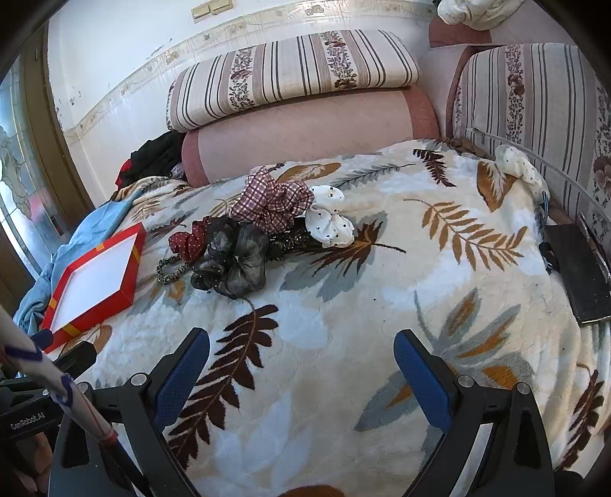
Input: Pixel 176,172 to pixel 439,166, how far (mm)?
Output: 789 mm
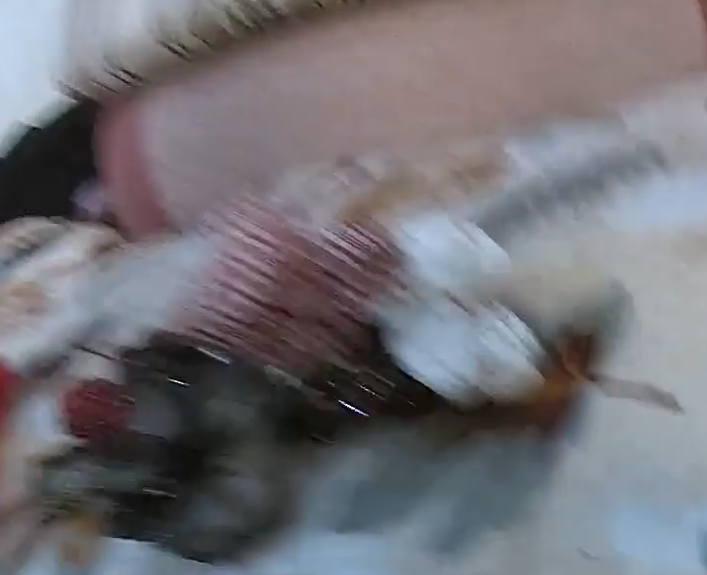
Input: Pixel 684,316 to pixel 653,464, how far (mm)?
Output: 89 mm
